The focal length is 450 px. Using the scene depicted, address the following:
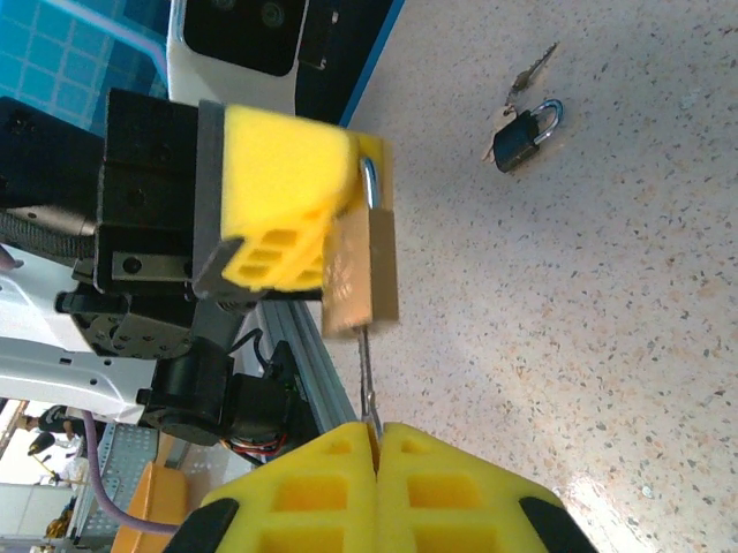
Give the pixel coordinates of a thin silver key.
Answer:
(367, 369)

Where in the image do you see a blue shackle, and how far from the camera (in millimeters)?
[559,110], 268 millimeters

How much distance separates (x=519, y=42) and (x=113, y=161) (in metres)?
0.307

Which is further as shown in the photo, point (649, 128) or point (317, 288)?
point (649, 128)

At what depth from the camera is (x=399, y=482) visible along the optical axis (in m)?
0.068

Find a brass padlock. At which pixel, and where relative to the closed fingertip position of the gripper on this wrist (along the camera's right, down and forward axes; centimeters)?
(360, 271), offset (-0.4, -3.7, 0.1)

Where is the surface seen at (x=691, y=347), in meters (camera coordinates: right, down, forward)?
(0.127, 0.026, 0.177)

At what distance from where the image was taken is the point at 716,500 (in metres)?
0.156

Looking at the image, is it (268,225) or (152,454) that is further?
(152,454)

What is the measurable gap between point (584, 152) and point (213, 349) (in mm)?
351

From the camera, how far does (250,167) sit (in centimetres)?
11.0

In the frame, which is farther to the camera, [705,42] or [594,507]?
[705,42]

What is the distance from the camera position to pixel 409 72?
1.617 ft

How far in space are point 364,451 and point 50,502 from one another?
477.6cm

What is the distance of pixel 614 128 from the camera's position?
24.0cm

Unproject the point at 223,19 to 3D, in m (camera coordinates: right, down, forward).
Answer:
(-0.052, -0.092, 0.156)

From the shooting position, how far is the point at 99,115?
1.904ft

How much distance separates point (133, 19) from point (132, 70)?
6.0 cm

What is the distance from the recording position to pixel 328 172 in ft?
0.341

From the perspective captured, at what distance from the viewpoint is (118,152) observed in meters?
0.145
